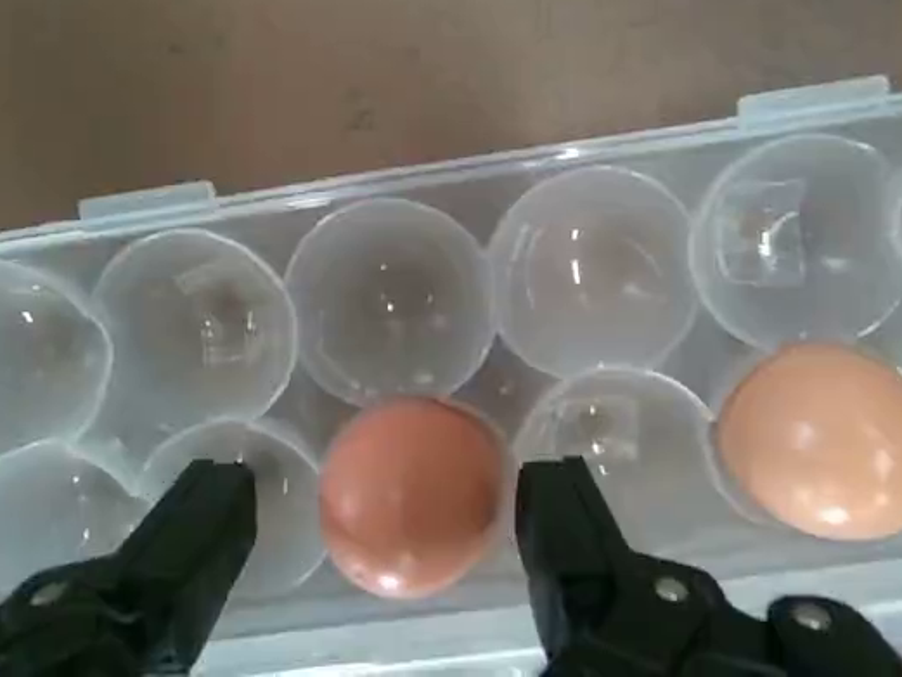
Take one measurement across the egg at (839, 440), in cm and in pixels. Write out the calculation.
Actual size ≈ 4.0 cm
Edges: (781, 519), (892, 371)
Size in the image = √((892 - 781)² + (519 - 371)²) = 185 px
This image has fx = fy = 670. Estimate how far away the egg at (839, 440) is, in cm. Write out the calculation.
Depth = focal length × actual size / size in the image = 670 × 4.0 / 185 = 14.5 cm
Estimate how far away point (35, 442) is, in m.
0.17
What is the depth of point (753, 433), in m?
0.15
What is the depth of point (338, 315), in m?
0.16
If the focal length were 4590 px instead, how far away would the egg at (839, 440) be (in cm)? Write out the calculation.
Depth = focal length × actual size / size in the image = 4590 × 4.0 / 185 = 99.2 cm
